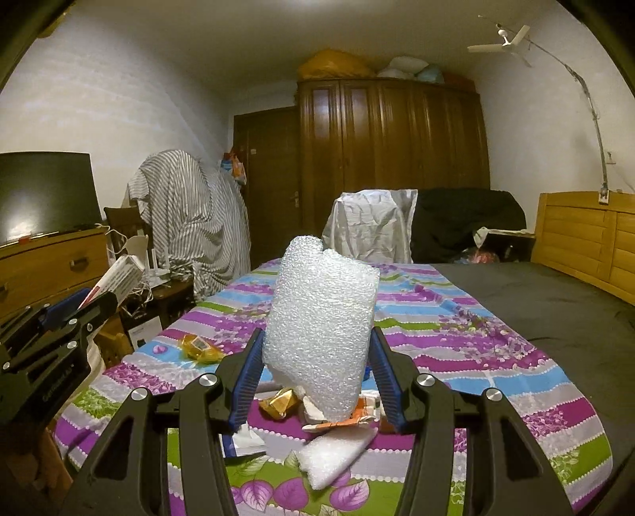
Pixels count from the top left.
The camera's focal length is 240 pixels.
Input: what's the real distance the point at x=152, y=367 to the point at x=266, y=148
Measure in feet.
Output: 9 feet
Input: What distance separates the point at x=142, y=357 from the point at x=196, y=296? Measure in feet.
Output: 3 feet
Input: Say the depth of the point at x=266, y=148. Measure in feet.
Output: 9 feet
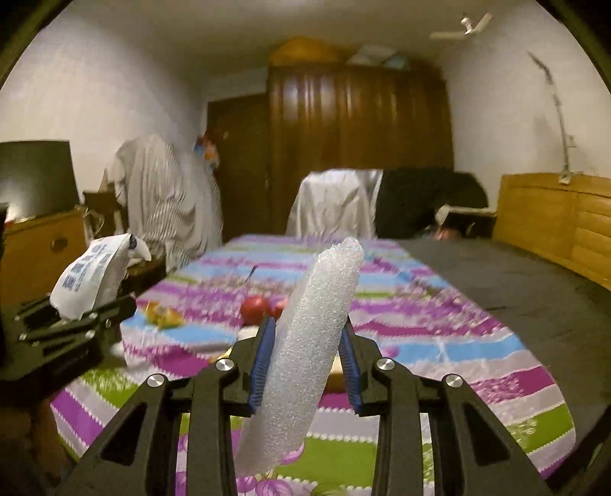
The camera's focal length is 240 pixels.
Input: what's the real distance the point at x=278, y=144 to the point at x=386, y=292
Measure in feet.
Output: 6 feet
Input: What distance separates the point at x=354, y=383 from the point at x=404, y=159? Measure in feet.
Output: 8 feet
Input: Say the depth of the point at x=386, y=292. Measure in feet.
Output: 2 feet
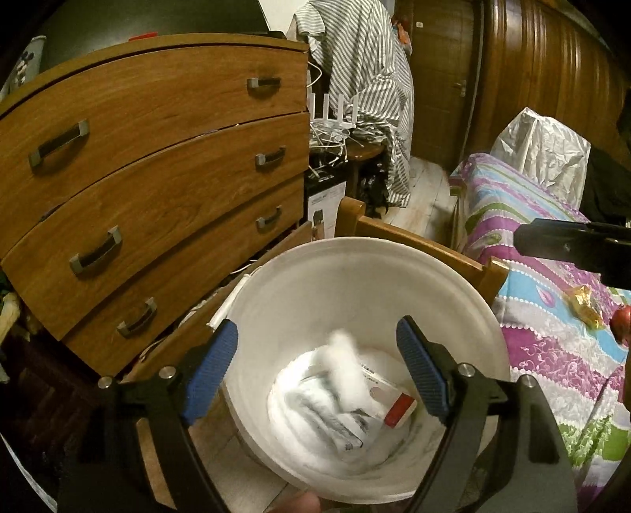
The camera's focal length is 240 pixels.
Input: what's the real distance the point at x=124, y=224 to the point at x=519, y=294
Measure in feet.
Output: 2 feet
Input: What distance separates the point at x=352, y=199 from the point at x=490, y=152? Measure in feet.
Output: 6 feet
Input: Say the depth of the point at x=352, y=199. Measure in feet.
Output: 1 foot
